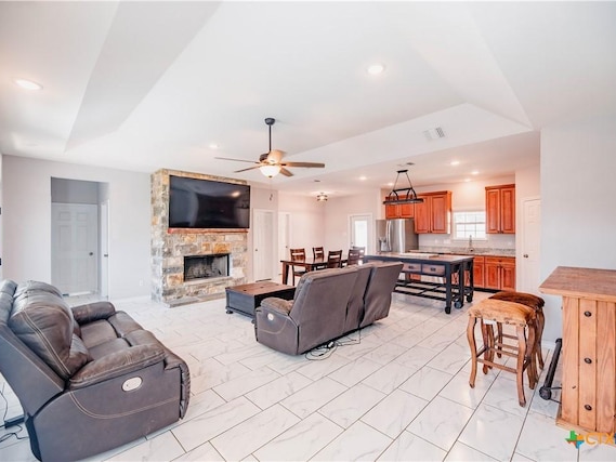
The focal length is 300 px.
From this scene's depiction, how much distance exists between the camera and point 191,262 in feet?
21.8

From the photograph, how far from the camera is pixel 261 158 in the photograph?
154 inches

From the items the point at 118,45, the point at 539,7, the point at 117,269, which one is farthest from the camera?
the point at 117,269

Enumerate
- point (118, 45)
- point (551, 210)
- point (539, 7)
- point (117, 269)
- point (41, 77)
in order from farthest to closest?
1. point (117, 269)
2. point (551, 210)
3. point (41, 77)
4. point (118, 45)
5. point (539, 7)

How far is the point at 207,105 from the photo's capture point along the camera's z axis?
11.1 feet

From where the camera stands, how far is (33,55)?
2104 mm

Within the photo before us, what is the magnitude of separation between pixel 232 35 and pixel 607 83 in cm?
292

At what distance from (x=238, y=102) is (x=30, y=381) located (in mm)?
2855

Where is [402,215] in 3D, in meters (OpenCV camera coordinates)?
(2.50, -0.40, 7.99)

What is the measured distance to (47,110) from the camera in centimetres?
309

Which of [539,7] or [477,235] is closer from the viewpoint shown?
[539,7]

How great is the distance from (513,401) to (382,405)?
3.39 ft

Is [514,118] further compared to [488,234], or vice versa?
[488,234]

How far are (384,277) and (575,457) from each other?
2.35 m

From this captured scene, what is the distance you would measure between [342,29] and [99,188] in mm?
6686

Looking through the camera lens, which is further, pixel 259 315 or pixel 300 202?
pixel 300 202

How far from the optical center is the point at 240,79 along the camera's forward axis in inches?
111

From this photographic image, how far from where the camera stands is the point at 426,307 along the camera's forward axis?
5153mm

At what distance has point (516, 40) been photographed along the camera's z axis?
184 cm

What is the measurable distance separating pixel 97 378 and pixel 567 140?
4639mm

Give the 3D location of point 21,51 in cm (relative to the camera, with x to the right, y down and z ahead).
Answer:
(-192, -120, 205)

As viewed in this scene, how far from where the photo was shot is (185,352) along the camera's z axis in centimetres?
348

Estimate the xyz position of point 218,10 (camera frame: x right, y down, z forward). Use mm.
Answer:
(-554, -1366, 1880)
